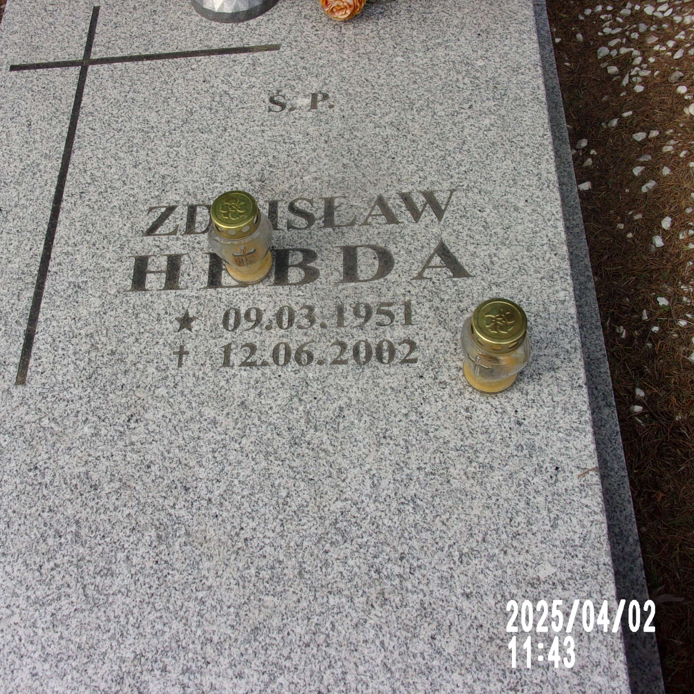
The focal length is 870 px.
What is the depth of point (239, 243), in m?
1.058
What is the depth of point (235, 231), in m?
1.058
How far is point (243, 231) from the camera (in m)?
1.058
